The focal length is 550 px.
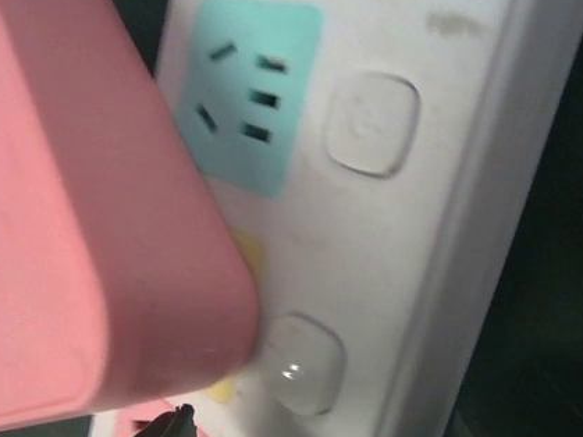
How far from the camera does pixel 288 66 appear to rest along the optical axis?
0.10 meters

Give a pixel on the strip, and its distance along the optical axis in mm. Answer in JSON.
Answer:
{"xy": [426, 192], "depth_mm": 79}

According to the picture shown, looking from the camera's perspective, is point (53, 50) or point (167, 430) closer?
point (167, 430)

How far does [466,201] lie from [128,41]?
0.09 metres

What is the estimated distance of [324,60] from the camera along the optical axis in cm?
9.2

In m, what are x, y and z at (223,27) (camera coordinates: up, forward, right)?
(0.037, 0.108, -0.013)

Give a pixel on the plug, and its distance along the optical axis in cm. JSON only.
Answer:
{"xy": [36, 221], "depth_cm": 9.0}

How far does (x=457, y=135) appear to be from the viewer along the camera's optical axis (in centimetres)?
7.6

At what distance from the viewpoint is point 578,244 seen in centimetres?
9.1

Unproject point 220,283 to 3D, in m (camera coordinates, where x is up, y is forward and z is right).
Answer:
(-0.011, 0.092, -0.012)

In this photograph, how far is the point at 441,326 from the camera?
8.4cm

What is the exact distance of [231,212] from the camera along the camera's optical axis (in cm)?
10.5

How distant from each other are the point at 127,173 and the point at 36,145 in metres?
0.01

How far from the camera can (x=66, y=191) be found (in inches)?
3.38

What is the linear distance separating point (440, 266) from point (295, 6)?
0.05m

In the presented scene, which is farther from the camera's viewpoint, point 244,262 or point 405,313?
point 244,262

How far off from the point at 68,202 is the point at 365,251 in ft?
0.15

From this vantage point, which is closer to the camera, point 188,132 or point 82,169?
point 82,169

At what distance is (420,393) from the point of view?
8.6 cm
